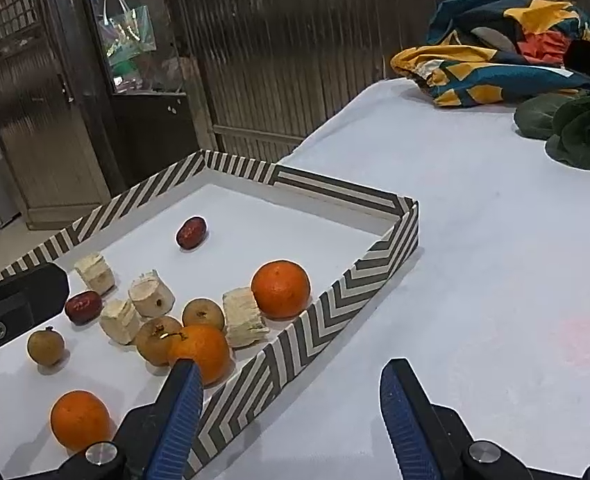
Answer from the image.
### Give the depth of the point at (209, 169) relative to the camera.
Approximately 0.406 m.

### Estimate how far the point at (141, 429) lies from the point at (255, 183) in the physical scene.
Approximately 0.303 m.

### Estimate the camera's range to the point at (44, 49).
Approximately 1.501 m.

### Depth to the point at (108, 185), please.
Approximately 1.895 m.

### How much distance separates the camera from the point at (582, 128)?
Approximately 0.360 m.

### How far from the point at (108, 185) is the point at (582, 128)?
Approximately 1.942 m.

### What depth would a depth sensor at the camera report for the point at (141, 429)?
Approximately 0.081 m.

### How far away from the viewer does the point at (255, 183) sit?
Approximately 0.371 m.

